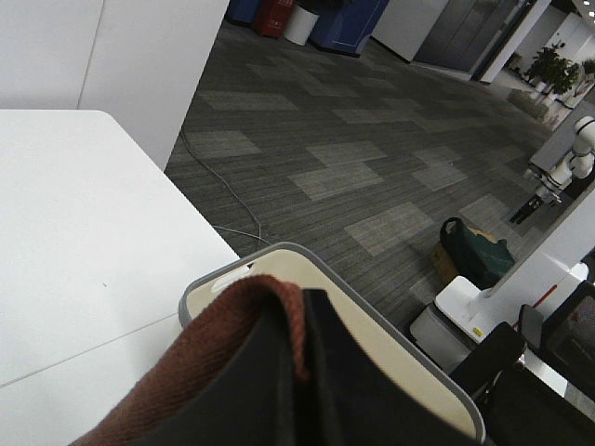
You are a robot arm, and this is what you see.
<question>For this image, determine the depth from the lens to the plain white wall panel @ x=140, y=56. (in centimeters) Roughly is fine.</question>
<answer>~123 centimeters</answer>
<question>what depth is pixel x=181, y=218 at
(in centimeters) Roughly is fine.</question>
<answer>~95 centimeters</answer>
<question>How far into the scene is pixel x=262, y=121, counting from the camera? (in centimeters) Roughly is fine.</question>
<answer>~350 centimeters</answer>
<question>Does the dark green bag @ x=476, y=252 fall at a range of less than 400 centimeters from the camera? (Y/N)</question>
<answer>Y</answer>
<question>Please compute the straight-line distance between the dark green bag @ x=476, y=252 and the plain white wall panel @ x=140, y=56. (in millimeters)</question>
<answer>~2032 millimeters</answer>
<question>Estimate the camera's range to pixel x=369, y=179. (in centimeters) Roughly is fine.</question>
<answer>~350 centimeters</answer>
